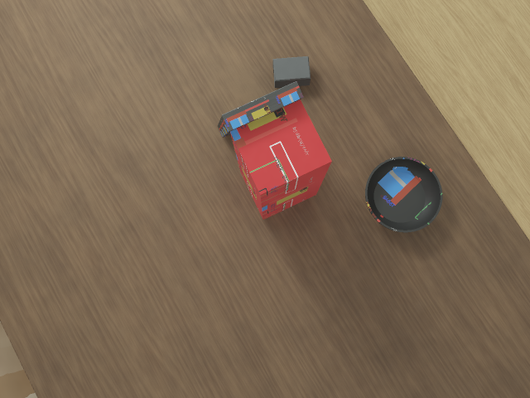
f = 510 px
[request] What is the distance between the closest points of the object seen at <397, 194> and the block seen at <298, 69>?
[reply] 14 cm
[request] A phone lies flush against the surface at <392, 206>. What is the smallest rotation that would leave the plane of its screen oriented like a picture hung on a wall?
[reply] 90°
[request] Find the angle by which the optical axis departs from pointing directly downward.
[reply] 10°
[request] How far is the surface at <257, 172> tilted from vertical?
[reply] 90°
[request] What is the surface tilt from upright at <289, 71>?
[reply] 90°
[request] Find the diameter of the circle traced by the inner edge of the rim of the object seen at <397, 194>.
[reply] 9 cm
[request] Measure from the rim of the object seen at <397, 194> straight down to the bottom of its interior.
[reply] 2 cm
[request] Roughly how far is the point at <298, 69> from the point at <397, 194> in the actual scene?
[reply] 20 cm
